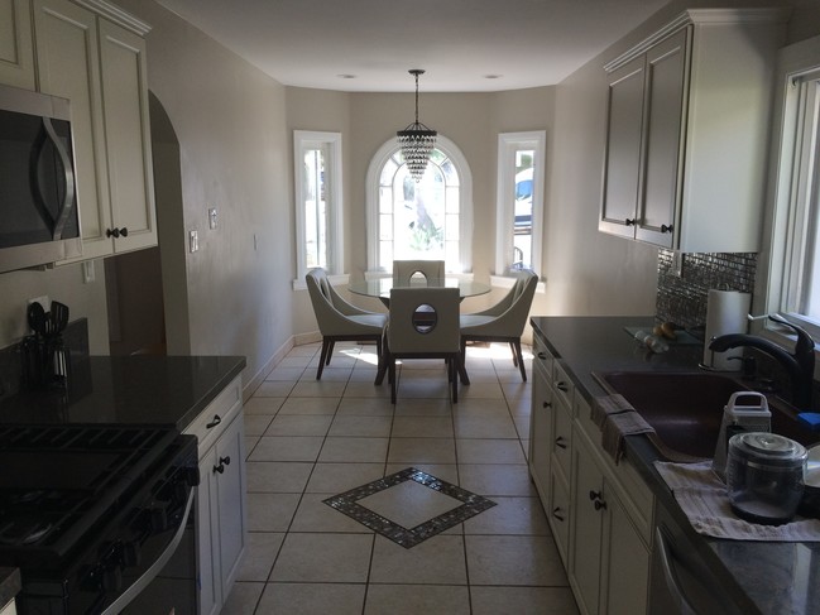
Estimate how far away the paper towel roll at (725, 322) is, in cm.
244.3
